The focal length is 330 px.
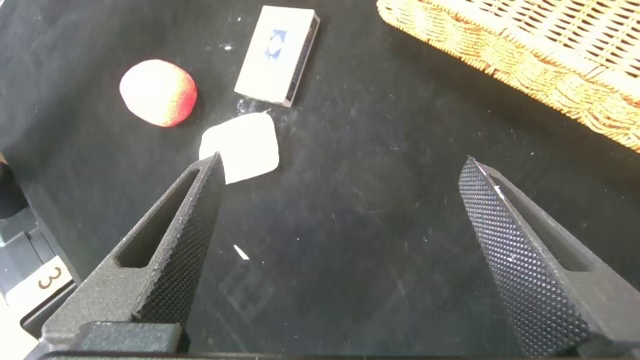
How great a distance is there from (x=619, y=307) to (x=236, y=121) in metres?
0.32

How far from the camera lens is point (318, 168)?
313 millimetres

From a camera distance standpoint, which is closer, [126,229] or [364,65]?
[364,65]

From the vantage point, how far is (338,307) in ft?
0.94

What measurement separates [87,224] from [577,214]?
53.1 cm

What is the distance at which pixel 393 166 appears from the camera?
0.937 feet

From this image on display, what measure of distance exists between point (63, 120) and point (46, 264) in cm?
21.7

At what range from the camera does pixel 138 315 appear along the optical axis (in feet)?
0.23

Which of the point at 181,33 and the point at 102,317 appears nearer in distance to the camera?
the point at 102,317

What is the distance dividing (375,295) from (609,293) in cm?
22.2

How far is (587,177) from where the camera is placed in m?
0.23

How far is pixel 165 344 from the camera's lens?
0.06 meters

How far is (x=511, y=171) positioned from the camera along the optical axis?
9.83 inches

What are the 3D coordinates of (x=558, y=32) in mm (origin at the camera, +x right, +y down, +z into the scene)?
(184, -115, 245)

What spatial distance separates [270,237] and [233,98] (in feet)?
0.53

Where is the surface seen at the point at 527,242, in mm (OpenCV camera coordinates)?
(52, 15, 79)

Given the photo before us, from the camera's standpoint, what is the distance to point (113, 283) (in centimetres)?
7.6

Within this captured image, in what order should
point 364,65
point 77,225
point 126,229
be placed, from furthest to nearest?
point 77,225
point 126,229
point 364,65

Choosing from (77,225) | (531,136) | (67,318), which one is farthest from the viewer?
(77,225)

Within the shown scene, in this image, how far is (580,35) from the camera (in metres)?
0.24

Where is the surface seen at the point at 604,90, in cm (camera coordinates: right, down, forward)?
(17.0, -5.5, 19.0)

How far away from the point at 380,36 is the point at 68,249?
47.6cm
